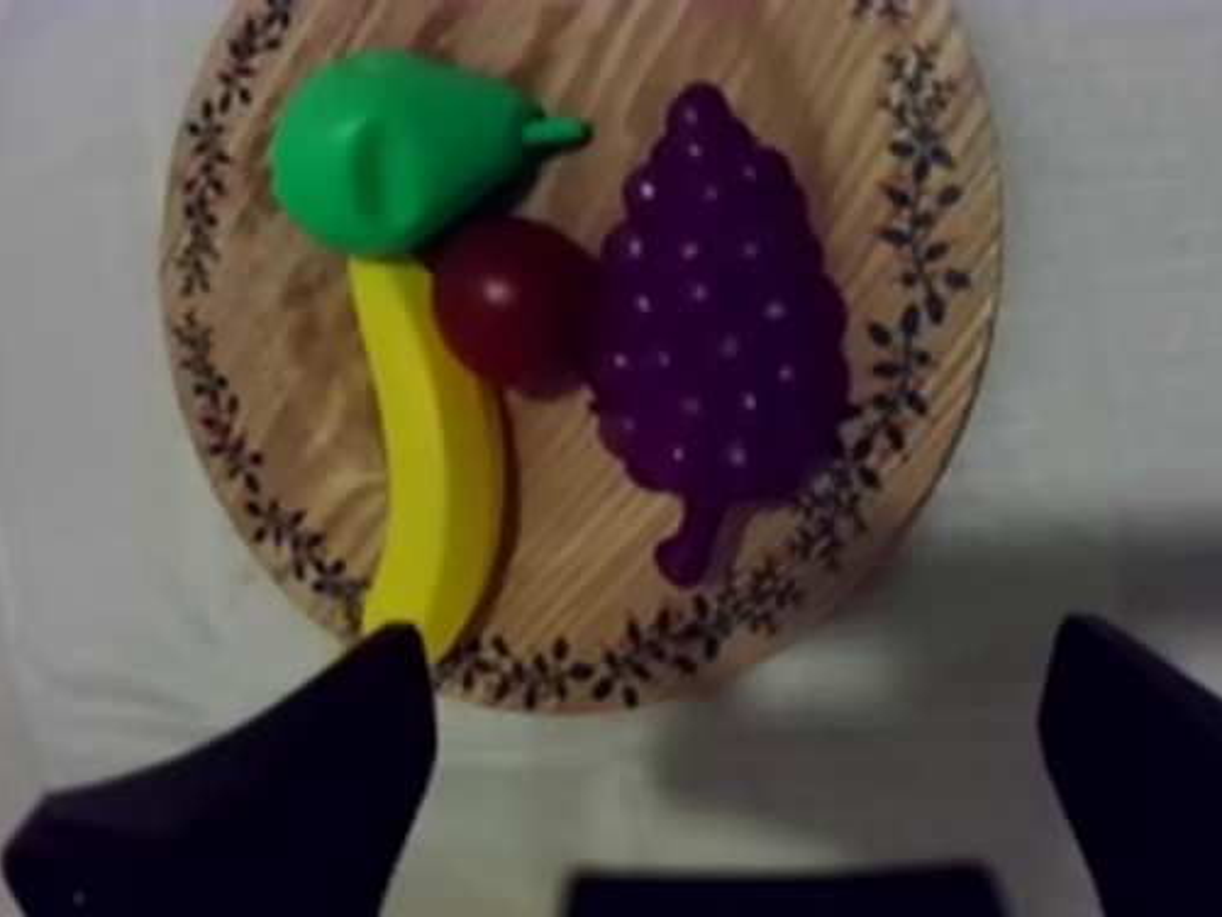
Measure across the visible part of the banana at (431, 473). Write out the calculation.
True span ≈ 12.9 cm
Endpoints: (425, 271), (438, 659)
Apparent span = sqrt((438 - 425)^2 + (659 - 271)^2) = 388 px
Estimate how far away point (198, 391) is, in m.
0.349
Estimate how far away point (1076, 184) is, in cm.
25.5
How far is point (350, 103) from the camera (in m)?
0.251
